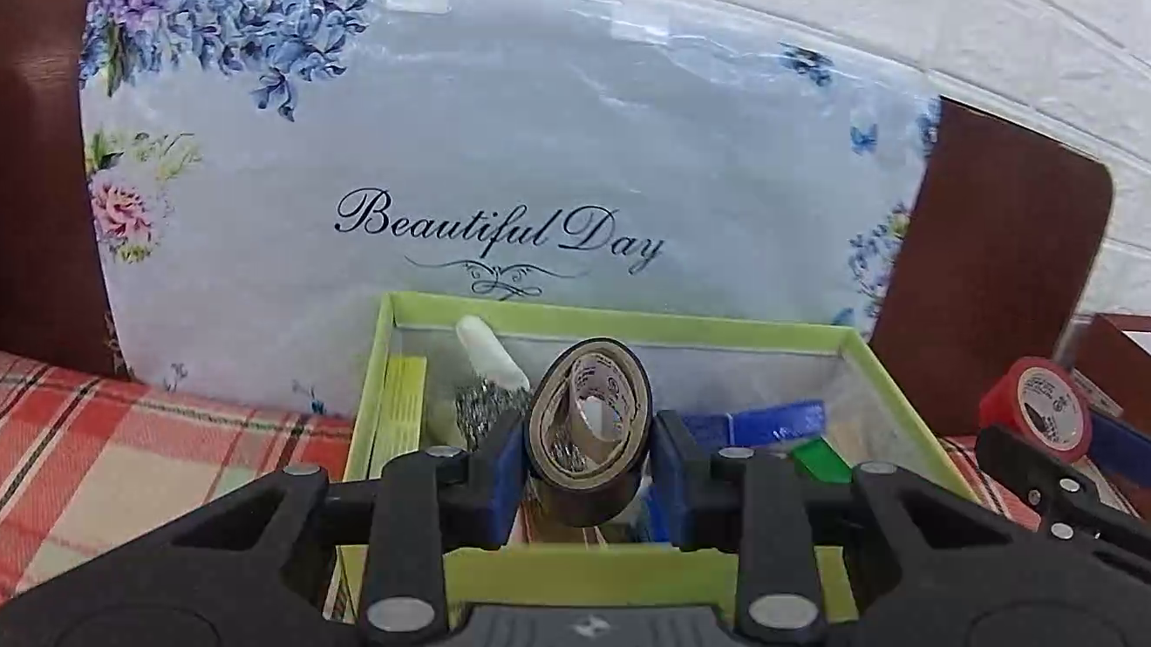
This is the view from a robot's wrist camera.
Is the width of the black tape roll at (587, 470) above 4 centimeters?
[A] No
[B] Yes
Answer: [A]
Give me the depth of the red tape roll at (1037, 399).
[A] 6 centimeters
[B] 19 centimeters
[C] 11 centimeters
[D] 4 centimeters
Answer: [B]
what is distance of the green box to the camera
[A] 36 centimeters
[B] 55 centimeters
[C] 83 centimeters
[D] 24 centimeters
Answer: [A]
